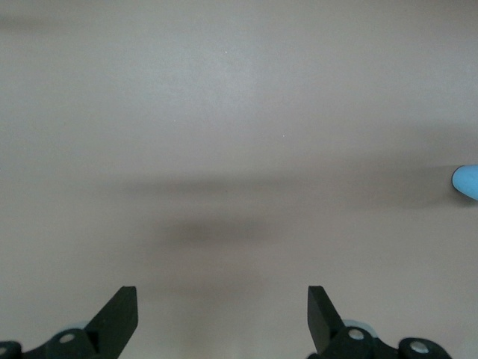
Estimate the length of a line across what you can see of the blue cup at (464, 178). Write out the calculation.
Actual span ≈ 5.8 cm
Edges: (464, 165), (464, 194)
Span in the image = 194 − 165 = 29 px
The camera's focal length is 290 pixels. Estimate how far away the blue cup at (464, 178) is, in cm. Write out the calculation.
Depth = focal length × actual span / span in the image = 290 × 5.8 / 29 = 58.0 cm
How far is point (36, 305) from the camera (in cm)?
56.0
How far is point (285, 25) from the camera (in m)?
0.48
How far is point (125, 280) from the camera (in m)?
0.57
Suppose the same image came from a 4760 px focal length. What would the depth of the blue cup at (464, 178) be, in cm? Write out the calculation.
Depth = focal length × actual span / span in the image = 4760 × 5.8 / 29 = 952.0 cm
